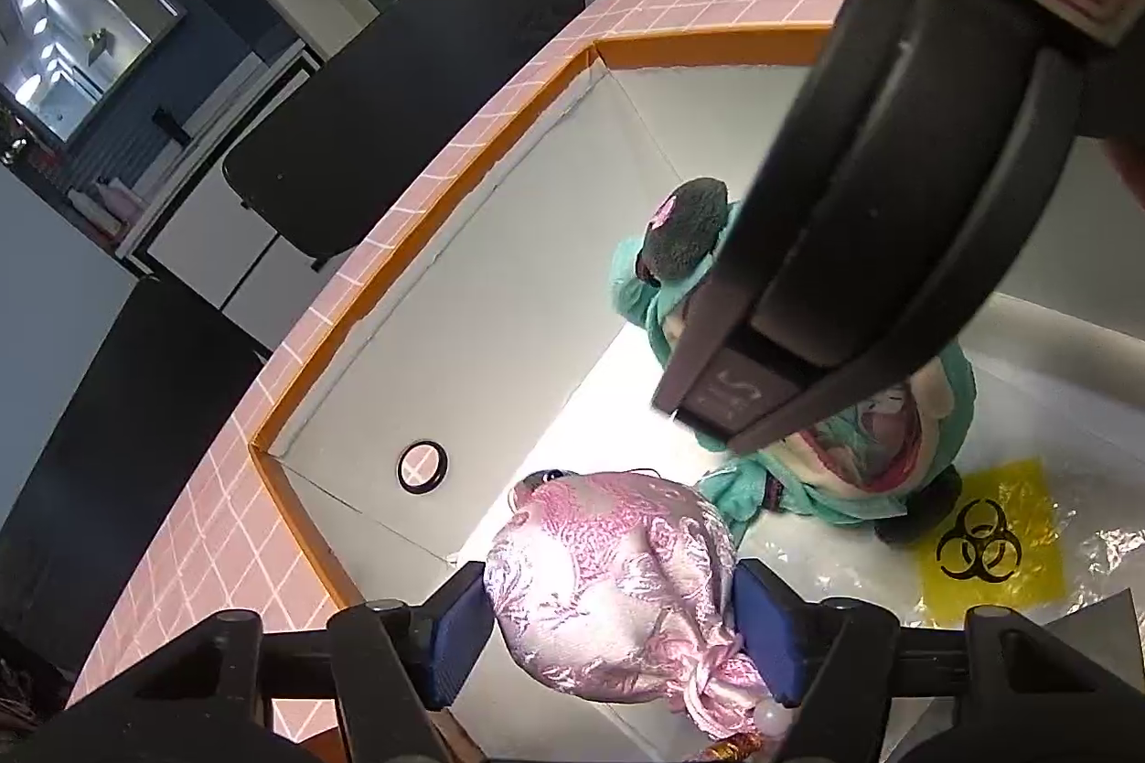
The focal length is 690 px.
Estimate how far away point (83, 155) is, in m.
1.61
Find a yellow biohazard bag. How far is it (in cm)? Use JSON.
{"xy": [998, 551], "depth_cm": 18.5}
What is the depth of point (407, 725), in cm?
6.9
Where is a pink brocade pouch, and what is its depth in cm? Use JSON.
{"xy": [606, 579], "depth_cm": 13.9}
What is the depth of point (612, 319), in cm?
32.0
